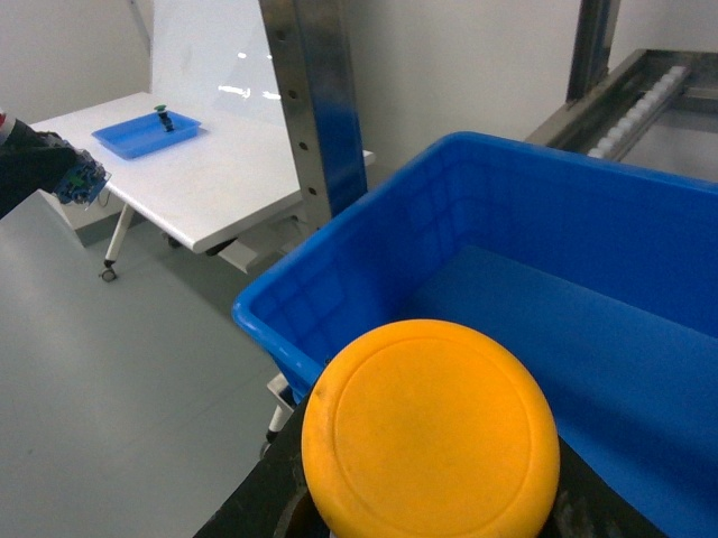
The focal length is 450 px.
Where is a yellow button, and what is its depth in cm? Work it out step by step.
Position in the image: (432, 432)
Opposite edges: (302, 428), (555, 428)
Apparent size = 555 - 302 = 253 px
True size ~ 3.8 cm
Depth = focal length * true size / apparent size = 450 * 3.8 / 253 = 6.8 cm
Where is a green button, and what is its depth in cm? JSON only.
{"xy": [165, 116], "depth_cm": 137.1}
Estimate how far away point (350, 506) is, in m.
0.060
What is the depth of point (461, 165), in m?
0.510
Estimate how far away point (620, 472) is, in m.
0.369
